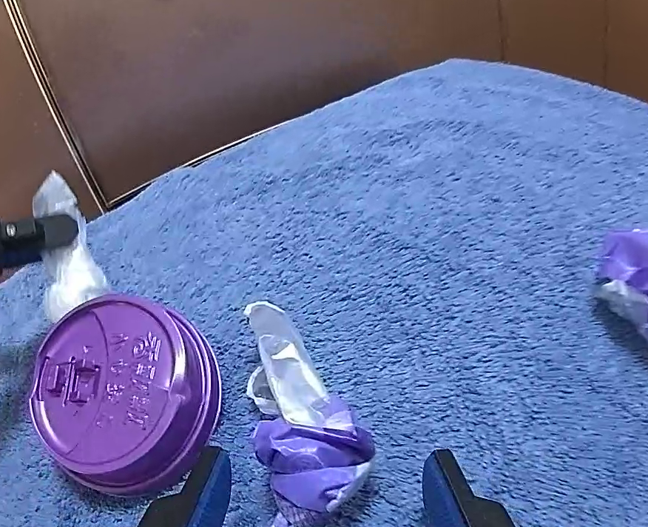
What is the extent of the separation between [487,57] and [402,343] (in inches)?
22.14

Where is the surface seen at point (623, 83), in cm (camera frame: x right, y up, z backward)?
(61.0, 40.4, -74.8)

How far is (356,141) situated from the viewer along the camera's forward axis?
0.342 m

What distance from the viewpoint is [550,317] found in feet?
0.577

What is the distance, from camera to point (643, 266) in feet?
0.500

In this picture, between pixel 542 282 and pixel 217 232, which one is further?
pixel 217 232

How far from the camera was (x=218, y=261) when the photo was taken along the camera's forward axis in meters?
0.255

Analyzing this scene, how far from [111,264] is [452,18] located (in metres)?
0.512

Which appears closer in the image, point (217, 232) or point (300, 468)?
point (300, 468)

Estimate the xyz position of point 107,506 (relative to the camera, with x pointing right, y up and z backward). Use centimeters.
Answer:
(-8.6, -9.1, -14.5)

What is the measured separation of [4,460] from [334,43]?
19.61 inches

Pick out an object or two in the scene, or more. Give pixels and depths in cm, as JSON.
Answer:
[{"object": "twisted purple wrapper", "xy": [316, 451], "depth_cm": 11.4}]

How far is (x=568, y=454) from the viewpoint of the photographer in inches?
5.02

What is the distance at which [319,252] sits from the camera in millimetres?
242

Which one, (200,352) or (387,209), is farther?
(387,209)

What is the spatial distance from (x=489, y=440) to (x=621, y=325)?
82 millimetres

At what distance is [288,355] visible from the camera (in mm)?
146

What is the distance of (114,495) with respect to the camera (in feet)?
0.476
